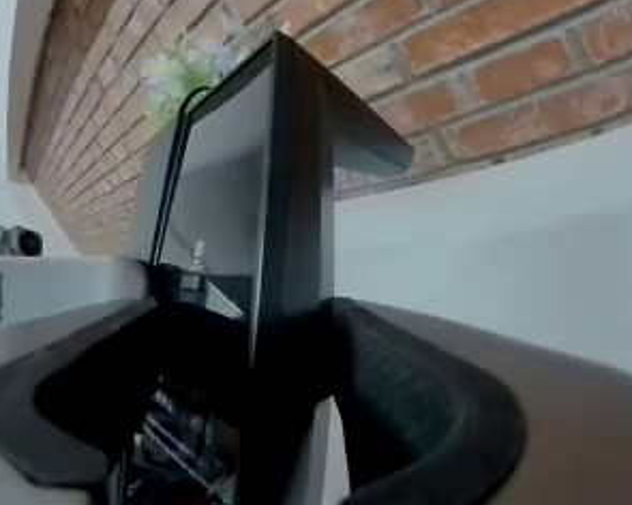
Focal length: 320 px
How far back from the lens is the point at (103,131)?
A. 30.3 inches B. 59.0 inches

A

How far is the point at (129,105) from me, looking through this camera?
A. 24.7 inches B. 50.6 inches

A

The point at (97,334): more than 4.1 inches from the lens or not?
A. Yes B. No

B

